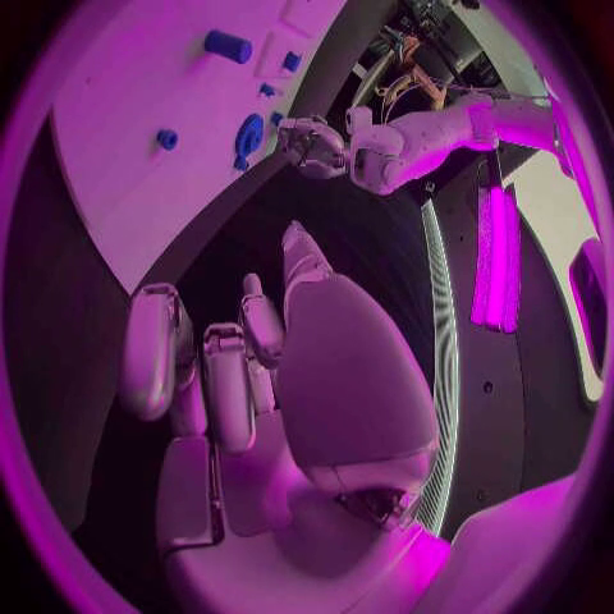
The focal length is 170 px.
viewer distance to point (164, 206): 0.146 m
depth reading for point (179, 150): 0.119 m
point (201, 189) z-depth: 0.199 m
point (269, 143) depth: 0.304 m
point (155, 220) depth from viewpoint: 0.143 m
camera range to point (179, 149): 0.117 m
depth to point (260, 151): 0.293 m
Distance (point (260, 151), point (155, 220)): 0.245 m
